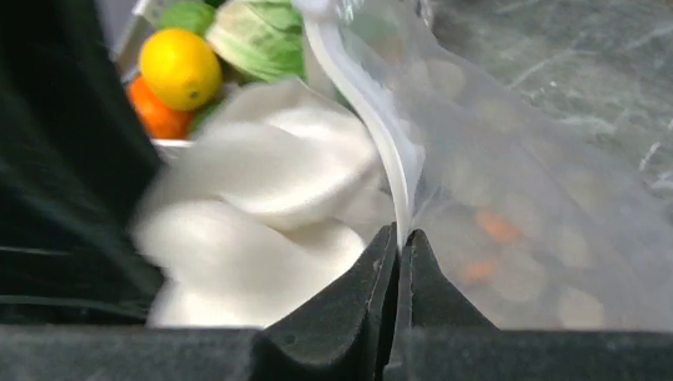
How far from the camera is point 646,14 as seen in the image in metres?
0.430

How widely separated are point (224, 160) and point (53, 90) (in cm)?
5.5

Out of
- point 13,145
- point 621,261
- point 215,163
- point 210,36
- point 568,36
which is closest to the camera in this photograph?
point 13,145

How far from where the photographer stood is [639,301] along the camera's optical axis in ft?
1.068

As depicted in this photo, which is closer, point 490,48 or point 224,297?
point 224,297

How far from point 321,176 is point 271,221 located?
2.1 centimetres

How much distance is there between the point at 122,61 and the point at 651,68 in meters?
0.477

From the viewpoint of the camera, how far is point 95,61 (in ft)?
0.596

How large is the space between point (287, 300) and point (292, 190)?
0.114ft

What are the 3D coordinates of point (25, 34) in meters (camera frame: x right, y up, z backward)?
(-0.089, 0.046, -0.171)

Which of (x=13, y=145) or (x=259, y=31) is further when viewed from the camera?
(x=259, y=31)

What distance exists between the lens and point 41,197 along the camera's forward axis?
6.51 inches

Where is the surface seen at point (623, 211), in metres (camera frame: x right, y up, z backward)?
(0.203, -0.016, -0.359)

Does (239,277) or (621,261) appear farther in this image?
(621,261)

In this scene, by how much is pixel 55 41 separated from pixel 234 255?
0.082m

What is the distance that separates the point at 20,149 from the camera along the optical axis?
0.156 meters

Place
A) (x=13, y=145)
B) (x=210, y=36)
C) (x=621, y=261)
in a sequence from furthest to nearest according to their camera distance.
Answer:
(x=210, y=36), (x=621, y=261), (x=13, y=145)

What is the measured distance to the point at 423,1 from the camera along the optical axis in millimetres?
457

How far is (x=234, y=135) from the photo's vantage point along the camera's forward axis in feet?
0.604

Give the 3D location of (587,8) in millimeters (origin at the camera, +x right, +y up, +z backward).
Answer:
(227, 166, -458)

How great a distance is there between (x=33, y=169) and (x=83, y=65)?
0.121 feet

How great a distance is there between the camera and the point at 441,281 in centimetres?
10.2

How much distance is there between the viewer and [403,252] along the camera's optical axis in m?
0.121
